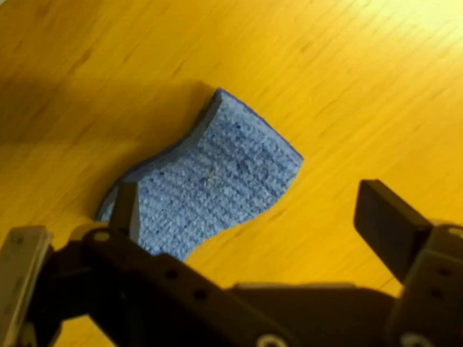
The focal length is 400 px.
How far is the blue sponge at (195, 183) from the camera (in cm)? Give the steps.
Real size ~ 6.2 cm
Endpoints: (165, 150), (234, 225)
Apparent size = sqrt((234 - 165)**2 + (225 - 150)**2) = 102 px
Depth = focal length * real size / apparent size = 400 * 6.2 / 102 = 24.3 cm
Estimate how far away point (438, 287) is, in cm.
9.3
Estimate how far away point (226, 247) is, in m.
0.269
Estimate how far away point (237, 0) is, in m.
0.211
